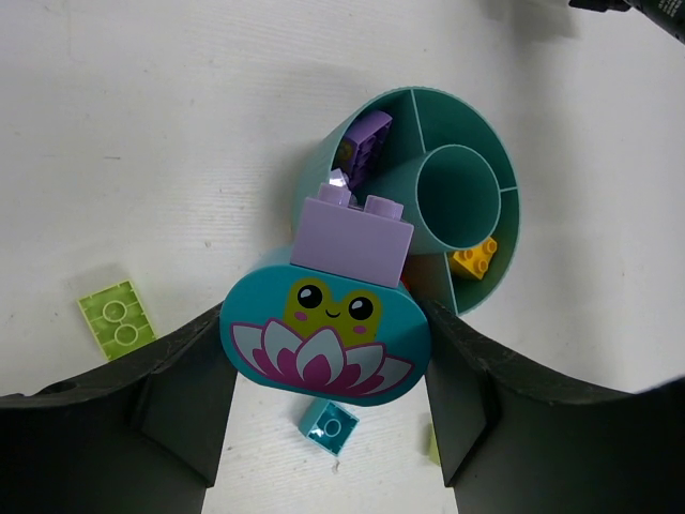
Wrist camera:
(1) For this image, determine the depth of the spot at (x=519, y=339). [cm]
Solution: About 41.7 cm.
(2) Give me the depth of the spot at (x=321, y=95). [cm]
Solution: About 33.8 cm.
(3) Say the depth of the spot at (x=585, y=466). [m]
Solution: About 0.051 m.
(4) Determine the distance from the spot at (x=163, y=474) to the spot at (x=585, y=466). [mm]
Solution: About 77 mm.
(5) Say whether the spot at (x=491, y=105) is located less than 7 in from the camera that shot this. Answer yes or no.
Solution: No.
